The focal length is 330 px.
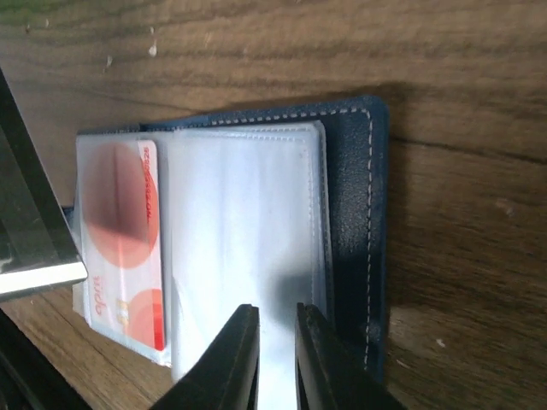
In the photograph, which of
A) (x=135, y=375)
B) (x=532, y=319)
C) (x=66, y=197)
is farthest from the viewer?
(x=66, y=197)

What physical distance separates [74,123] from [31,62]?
0.06 meters

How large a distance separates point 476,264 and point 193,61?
0.11 metres

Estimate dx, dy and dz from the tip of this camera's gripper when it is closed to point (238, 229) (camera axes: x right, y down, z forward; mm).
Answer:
(-12, -27, 8)

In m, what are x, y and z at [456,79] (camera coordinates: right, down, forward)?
(0.042, -0.029, 0.075)

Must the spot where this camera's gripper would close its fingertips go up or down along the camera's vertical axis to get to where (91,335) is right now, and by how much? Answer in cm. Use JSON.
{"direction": "down", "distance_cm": 4.0}

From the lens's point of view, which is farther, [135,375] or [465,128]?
[135,375]

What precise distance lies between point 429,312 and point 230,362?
5.2cm

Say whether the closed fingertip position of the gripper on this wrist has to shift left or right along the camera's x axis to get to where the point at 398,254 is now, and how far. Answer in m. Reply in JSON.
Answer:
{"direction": "right", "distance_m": 0.031}

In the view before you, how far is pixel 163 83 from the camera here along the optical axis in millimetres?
133

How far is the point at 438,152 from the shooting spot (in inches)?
3.12

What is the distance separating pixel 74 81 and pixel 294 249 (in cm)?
15.7

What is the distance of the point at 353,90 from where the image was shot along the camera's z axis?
0.293ft

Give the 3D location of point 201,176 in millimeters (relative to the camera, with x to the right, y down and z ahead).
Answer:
(-23, -9, 110)

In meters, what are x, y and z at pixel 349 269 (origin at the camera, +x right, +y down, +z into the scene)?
(0.021, 0.017, 0.088)

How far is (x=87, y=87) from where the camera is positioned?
0.547ft

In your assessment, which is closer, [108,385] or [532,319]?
[532,319]

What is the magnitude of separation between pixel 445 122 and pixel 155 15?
0.12 m

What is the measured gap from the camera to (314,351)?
67mm

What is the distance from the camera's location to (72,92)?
17.6 centimetres

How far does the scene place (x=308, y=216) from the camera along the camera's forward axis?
8.9cm

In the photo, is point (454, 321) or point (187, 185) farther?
point (187, 185)

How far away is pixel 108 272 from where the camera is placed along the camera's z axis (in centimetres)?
15.1

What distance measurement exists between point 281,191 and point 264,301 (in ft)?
0.11

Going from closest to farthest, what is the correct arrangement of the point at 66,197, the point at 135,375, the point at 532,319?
the point at 532,319, the point at 135,375, the point at 66,197

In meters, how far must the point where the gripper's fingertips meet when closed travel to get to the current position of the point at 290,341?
0.008

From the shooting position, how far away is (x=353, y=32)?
88 millimetres
